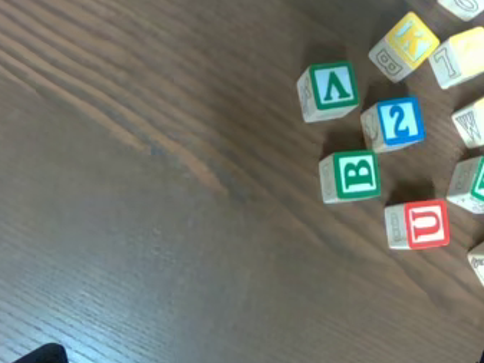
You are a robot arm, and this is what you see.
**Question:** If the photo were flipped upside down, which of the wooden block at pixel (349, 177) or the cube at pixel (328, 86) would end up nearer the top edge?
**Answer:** the wooden block

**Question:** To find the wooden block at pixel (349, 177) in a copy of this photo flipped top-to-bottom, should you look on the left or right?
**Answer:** right

